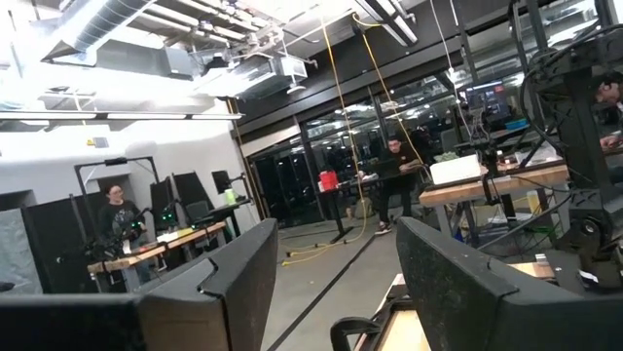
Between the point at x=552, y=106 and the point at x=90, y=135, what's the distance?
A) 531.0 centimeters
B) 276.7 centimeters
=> A)
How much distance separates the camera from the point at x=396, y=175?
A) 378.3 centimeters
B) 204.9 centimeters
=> A)
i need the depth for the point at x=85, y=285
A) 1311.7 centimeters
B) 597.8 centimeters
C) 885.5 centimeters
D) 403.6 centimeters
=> D)
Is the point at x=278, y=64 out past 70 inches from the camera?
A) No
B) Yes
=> B)
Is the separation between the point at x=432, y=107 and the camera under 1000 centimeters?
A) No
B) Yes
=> B)
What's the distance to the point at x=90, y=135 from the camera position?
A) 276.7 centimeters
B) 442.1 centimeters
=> B)
